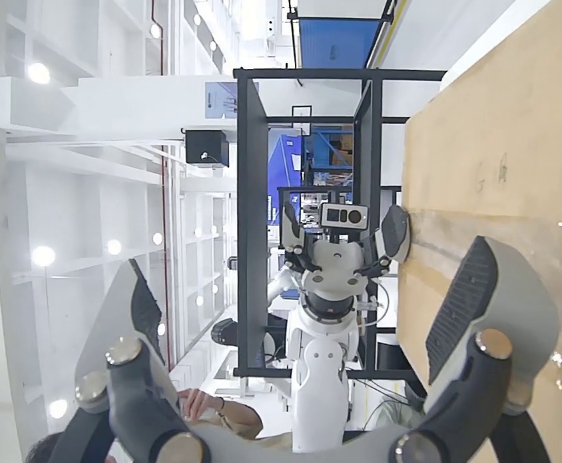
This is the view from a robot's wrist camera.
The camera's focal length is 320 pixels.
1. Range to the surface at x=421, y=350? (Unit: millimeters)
About 271 millimeters.
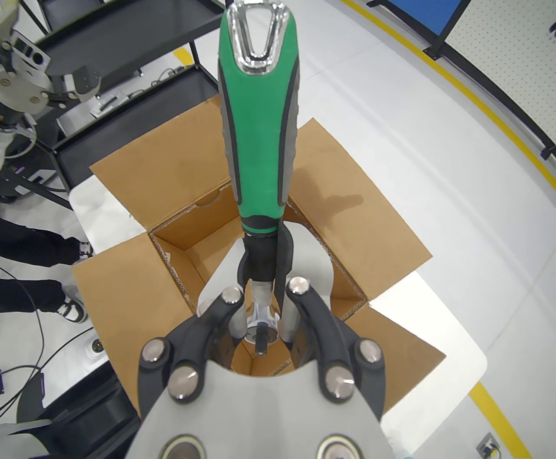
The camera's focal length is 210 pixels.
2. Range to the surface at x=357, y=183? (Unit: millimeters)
About 334 millimeters.
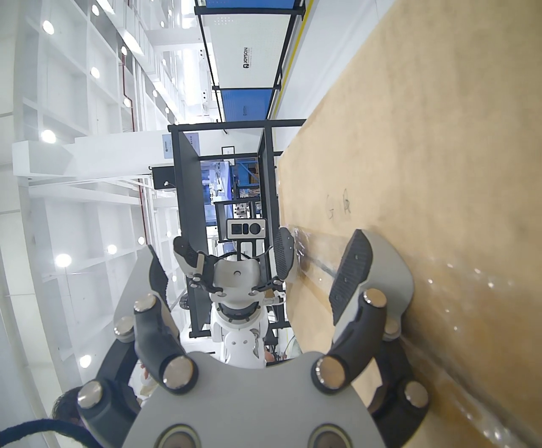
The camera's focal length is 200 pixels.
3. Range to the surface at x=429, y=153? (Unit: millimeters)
About 65 millimeters.
